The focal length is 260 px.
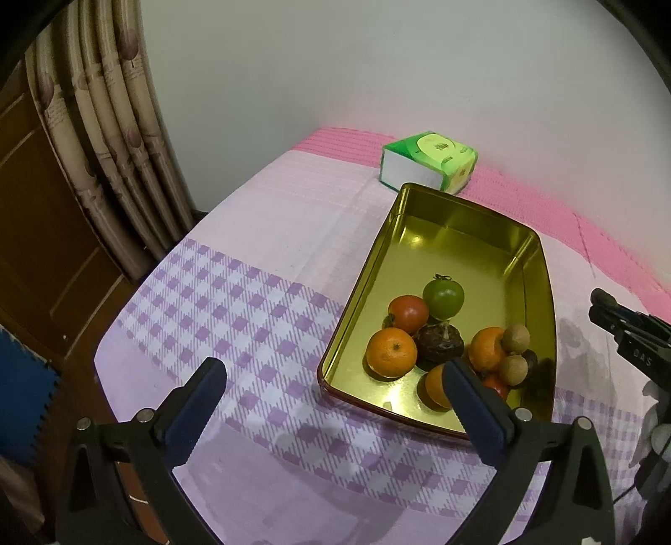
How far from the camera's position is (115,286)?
0.87 m

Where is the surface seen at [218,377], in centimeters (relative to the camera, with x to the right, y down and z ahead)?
(-4.8, 3.8, 9.5)

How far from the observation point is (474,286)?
9.57 inches

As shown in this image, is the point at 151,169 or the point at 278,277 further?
the point at 151,169

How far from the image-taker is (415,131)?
0.43m

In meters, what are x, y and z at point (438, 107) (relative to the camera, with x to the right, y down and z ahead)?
(0.192, -0.327, 0.365)

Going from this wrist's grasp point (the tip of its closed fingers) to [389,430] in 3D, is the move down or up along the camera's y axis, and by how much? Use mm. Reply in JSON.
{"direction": "down", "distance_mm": 73}

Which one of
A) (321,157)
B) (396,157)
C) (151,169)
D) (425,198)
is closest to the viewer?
(425,198)

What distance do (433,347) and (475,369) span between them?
51 millimetres

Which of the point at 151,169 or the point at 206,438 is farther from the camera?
the point at 151,169

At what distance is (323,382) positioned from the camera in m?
0.14

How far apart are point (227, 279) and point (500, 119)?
50.4cm

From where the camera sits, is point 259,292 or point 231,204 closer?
point 259,292

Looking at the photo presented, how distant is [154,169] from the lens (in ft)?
2.42

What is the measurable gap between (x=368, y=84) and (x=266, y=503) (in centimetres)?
61.3

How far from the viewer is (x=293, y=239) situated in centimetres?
27.9

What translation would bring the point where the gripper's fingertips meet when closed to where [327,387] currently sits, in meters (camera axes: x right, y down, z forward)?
(-0.004, 0.025, 0.013)

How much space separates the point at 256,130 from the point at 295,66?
22.0 centimetres

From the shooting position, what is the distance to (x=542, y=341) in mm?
172

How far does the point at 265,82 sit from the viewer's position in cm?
45.1

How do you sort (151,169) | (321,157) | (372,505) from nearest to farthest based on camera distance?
(372,505)
(321,157)
(151,169)

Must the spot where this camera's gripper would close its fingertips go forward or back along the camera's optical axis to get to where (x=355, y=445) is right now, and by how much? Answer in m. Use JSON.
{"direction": "forward", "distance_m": 0.032}

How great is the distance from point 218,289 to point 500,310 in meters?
0.29

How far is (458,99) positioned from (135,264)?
1145 mm

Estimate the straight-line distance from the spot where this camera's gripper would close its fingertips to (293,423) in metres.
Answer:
0.08

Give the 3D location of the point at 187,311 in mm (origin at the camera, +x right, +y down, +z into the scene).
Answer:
(-145, 26, 226)

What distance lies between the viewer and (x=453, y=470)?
145mm
